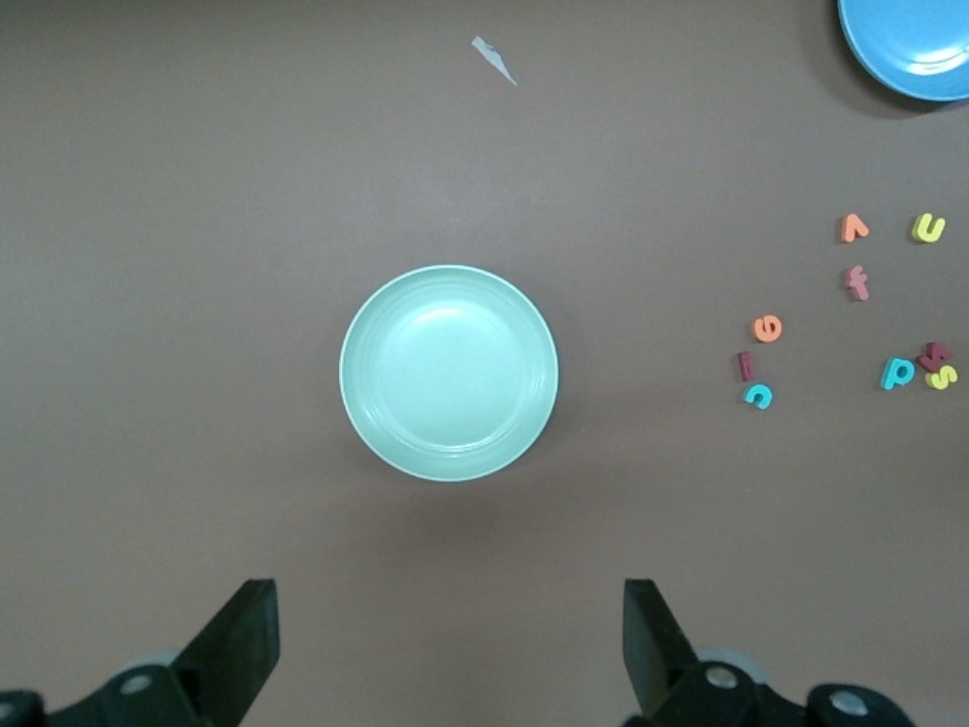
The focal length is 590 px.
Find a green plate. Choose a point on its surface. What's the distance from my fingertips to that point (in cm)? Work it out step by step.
Where the fingertips would meet: at (452, 592), depth: about 16.4 cm
Green plate: at (447, 374), depth: about 55.3 cm
Forward = object depth - fingertip depth = 55.3 - 16.4 = 38.9 cm
Right of the fingertips: about -2.9 cm
Down from the fingertips: about -5.8 cm
Total distance = sqrt(forward^2 + right^2 + down^2) = sqrt(38.9^2 + (-2.9)^2 + (-5.8)^2) = 39.4 cm
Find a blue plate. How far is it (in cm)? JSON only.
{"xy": [909, 44], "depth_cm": 52.7}
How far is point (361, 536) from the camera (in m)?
0.574
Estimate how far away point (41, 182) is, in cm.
52.7
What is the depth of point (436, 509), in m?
0.573
